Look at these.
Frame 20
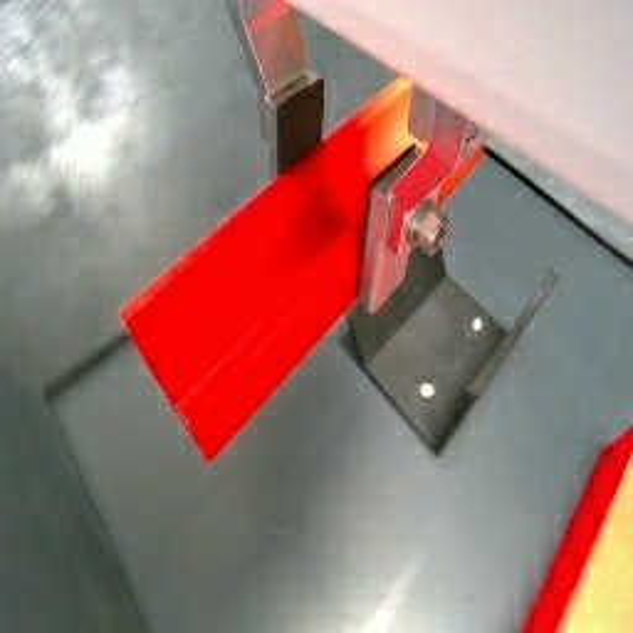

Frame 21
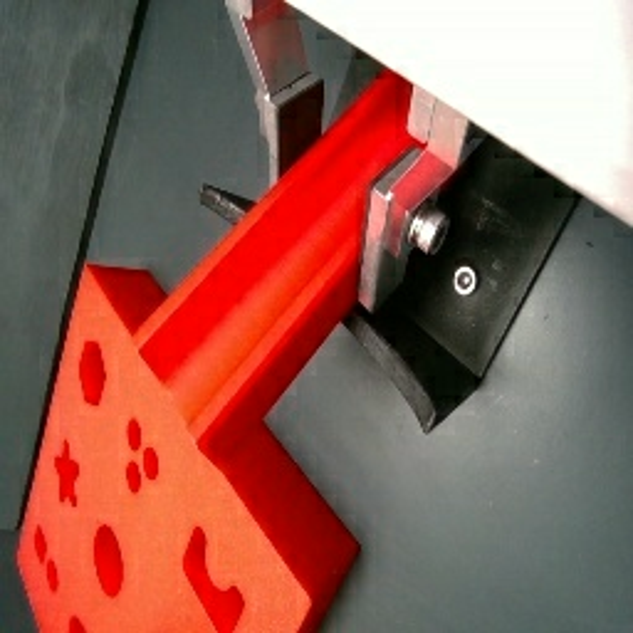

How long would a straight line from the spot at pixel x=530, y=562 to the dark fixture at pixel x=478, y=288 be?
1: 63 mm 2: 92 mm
2: 92 mm
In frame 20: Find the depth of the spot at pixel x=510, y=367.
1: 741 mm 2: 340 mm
2: 340 mm
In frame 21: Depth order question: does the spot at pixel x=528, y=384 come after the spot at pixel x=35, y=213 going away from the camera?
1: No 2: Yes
1: No
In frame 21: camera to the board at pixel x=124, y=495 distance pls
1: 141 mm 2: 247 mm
2: 247 mm
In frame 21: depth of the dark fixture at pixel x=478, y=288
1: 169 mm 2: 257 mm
1: 169 mm
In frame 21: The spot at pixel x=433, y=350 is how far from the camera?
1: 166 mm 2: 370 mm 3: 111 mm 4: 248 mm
1: 166 mm
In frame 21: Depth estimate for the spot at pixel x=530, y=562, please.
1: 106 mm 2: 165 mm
2: 165 mm
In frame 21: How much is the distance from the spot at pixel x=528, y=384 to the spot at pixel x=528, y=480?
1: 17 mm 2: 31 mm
2: 31 mm
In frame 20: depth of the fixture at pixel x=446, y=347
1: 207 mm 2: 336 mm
2: 336 mm
